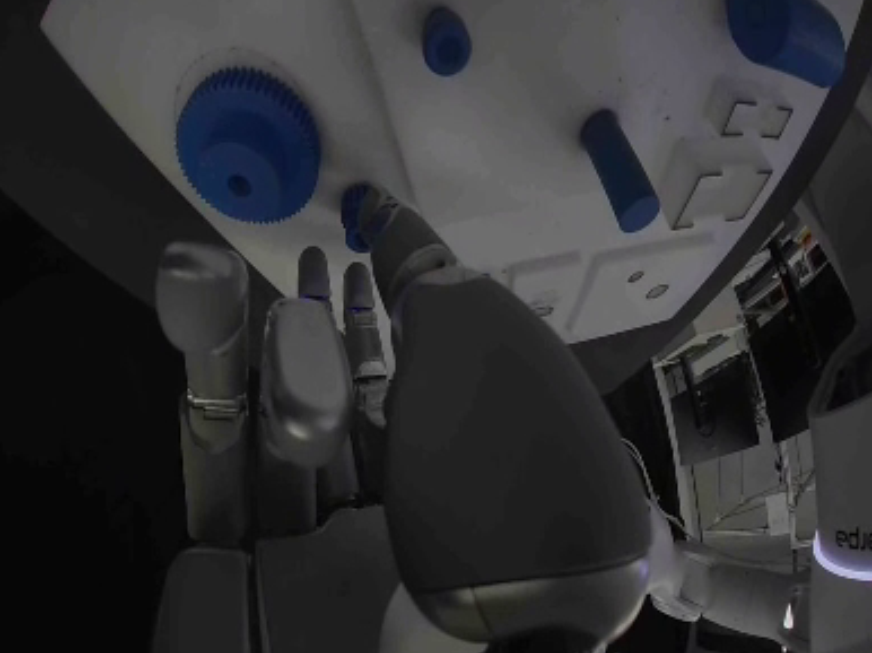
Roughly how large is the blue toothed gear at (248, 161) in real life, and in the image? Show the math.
Physical size ≈ 5.1 cm
Opposite edges: (248, 68), (248, 220)
Size in pixels = 220 − 68 = 152 px
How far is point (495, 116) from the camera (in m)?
0.098
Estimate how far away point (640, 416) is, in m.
1.258
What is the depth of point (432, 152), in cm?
11.1
